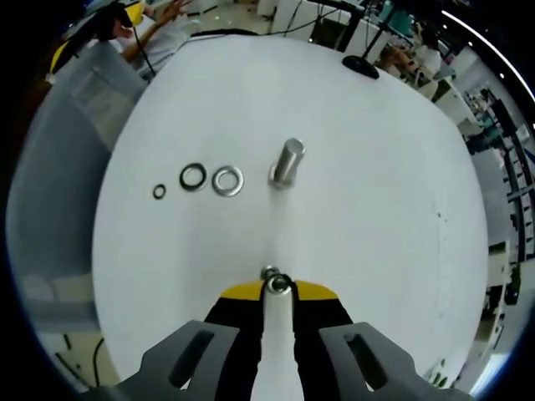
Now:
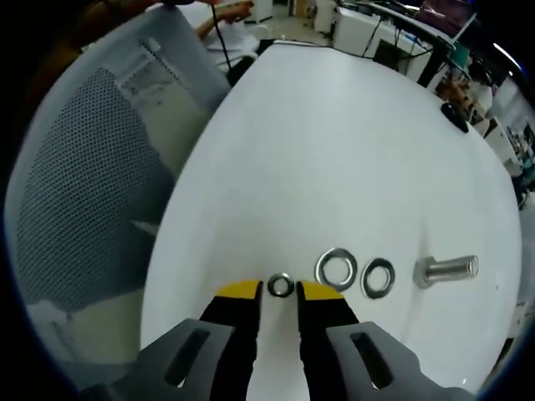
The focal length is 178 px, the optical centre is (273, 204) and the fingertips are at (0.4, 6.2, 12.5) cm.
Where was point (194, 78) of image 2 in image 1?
[124, 85]
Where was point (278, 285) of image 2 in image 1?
[157, 191]
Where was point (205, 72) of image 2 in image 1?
[131, 80]
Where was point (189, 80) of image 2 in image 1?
[122, 87]
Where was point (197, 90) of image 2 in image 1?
[126, 93]
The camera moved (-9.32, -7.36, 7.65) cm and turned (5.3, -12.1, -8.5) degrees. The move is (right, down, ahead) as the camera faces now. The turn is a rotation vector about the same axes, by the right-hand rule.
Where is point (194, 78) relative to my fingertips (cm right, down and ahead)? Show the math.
Same point in image 1: (124, 85)
Lens distortion: too large to triangulate
Depth ≈ 15.9 cm
Right of the camera ≈ -9.5 cm
Down from the camera ≈ -15.3 cm
From the fingertips = (right, down, depth) − fingertips = (-9.5, -15.3, 15.9) − (0.4, 6.2, 12.5) = (-9.9, -21.5, 3.4) cm
Between the fingers? no
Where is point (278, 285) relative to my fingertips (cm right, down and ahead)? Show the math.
Same point in image 1: (157, 191)
Lens distortion: too large to triangulate
Depth ≈ 12.1 cm
Right of the camera ≈ 0.4 cm
Down from the camera ≈ 6.0 cm
From the fingertips = (right, down, depth) − fingertips = (0.4, 6.0, 12.1) − (0.4, 6.2, 12.5) = (0.0, -0.2, -0.4) cm
Between the fingers? yes
